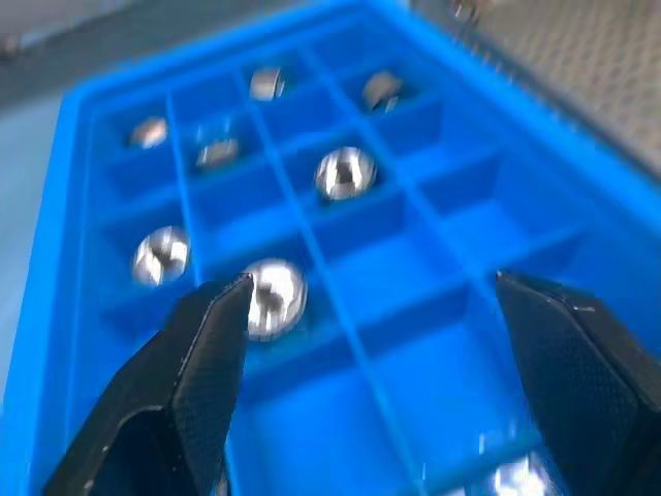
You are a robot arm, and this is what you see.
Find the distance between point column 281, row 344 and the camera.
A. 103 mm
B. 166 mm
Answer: B
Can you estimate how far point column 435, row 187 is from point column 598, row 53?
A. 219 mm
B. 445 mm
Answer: A
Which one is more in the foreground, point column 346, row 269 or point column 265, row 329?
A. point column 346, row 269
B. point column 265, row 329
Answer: B
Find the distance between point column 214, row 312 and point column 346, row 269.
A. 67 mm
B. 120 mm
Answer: B
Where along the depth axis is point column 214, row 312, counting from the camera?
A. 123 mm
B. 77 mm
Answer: B
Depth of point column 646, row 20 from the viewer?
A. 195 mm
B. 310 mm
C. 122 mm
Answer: B
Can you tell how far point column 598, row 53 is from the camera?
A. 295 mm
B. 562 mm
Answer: A
